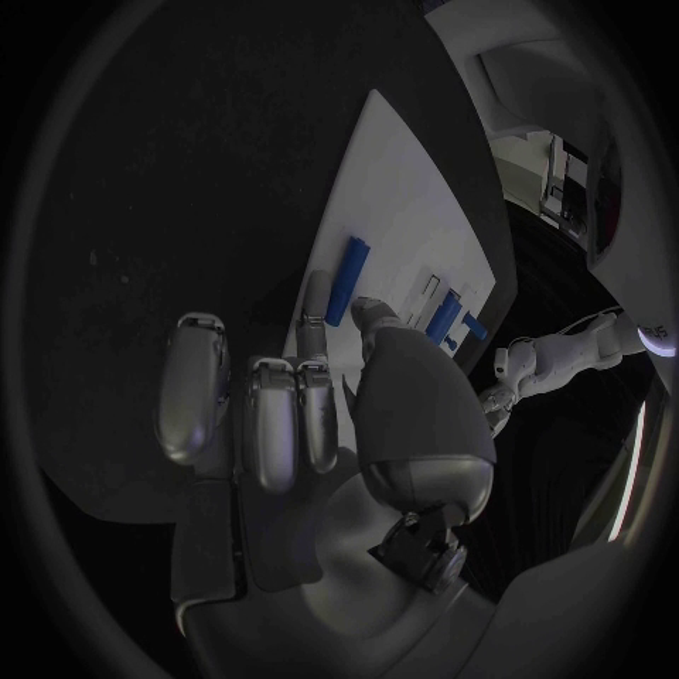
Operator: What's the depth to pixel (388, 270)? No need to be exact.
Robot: 15cm
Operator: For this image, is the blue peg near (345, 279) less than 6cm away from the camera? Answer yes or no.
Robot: no
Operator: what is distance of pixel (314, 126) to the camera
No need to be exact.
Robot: 8cm
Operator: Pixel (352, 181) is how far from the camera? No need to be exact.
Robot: 10cm
